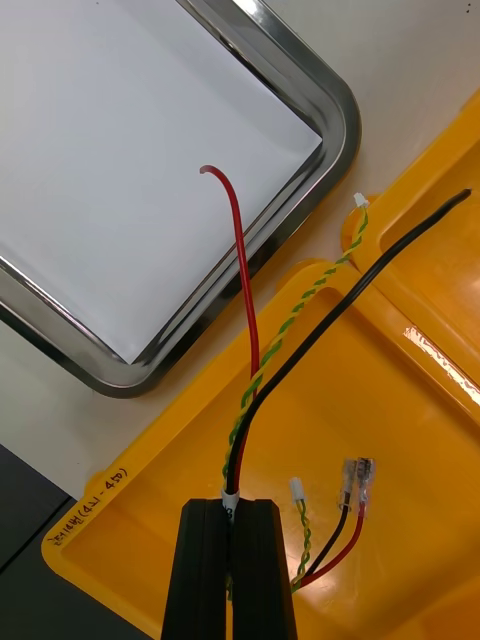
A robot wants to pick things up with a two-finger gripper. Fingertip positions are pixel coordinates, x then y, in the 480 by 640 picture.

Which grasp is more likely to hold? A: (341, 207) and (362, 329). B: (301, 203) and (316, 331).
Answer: A

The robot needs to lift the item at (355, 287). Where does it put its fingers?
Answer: [[319, 263], [353, 313]]

